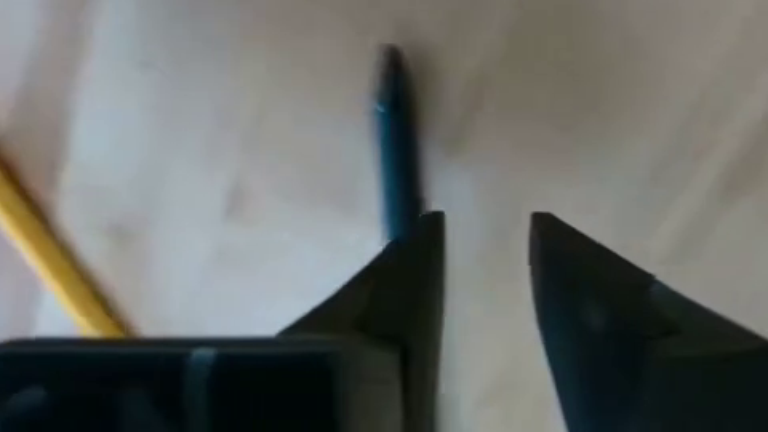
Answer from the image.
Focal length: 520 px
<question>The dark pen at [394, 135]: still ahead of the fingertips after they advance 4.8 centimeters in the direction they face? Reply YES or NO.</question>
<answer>NO</answer>
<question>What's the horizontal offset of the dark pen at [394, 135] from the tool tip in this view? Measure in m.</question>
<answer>From here, 0.023 meters left.</answer>
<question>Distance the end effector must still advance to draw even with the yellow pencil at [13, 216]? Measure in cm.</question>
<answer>That'd be 3.0 centimeters.</answer>
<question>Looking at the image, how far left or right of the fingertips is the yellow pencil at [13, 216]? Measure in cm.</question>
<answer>Estimate: 13.0 centimeters left.</answer>
